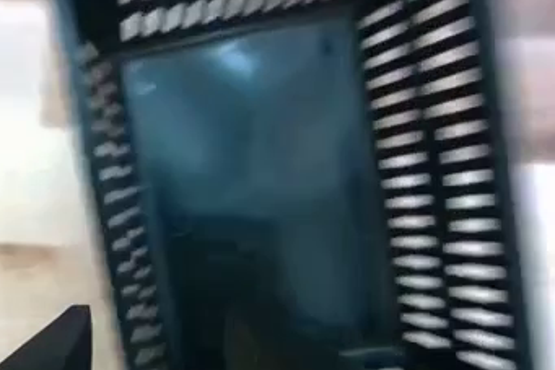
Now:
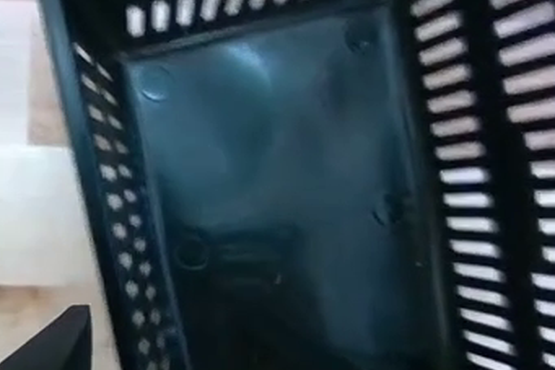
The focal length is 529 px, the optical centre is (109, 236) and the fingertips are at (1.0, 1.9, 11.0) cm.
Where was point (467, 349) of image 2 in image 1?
[402, 311]
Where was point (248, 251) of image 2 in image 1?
[227, 227]
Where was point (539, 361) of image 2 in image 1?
[461, 314]
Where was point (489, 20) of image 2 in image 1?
[420, 31]
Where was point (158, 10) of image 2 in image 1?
[150, 16]
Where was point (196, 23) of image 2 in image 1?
[179, 30]
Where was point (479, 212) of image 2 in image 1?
[413, 192]
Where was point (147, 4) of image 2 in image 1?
[140, 10]
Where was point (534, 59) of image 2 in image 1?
[452, 62]
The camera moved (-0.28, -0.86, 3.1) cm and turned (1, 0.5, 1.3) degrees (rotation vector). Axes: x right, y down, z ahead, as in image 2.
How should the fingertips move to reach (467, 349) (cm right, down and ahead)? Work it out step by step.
Match in image 1: (402, 311)
Lens distortion: small
Without the rotation = (402, 311) rotated by (-1, -0.5, -1.3) degrees = (398, 313)
Parallax in x = 398 - 467 = -69 px
Pixels from centre = 398 - 109 = 289 px
Depth = (focal length * move right - pixels from centre * move ahead) / parallax = (529 * (-0.28) - 289 * 3.1) / (-69) = (-148.12 - 895.9) / (-69) = -1044.02 / (-69) = 15.1 cm
Right of the camera ≈ 10.4 cm
Down from the camera ≈ 3.3 cm
Offset = (right, down, depth) - fingertips = (10.4, 3.3, 15.1) - (1.0, 1.9, 11.0) = (9.4, 1.4, 4.1) cm
Is that point where the fingertips would close? no
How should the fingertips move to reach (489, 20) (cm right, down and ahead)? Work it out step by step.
Match in image 1: (420, 31)
Lens distortion: small
Without the rotation = (420, 31) rotated by (-1, -0.5, -1.3) degrees = (407, 36)
Parallax in x = 407 - 489 = -82 px
Pixels from centre = 407 - 109 = 298 px
Depth = (focal length * move right - pixels from centre * move ahead) / parallax = (529 * (-0.28) - 298 * 3.1) / (-82) = (-148.12 - 923.8) / (-82) = -1071.92 / (-82) = 13.1 cm
Right of the camera ≈ 9.6 cm
Down from the camera ≈ -5.4 cm
Offset = (right, down, depth) - fingertips = (9.6, -5.4, 13.1) - (1.0, 1.9, 11.0) = (8.6, -7.3, 2.1) cm
Is that point where the fingertips would close? no
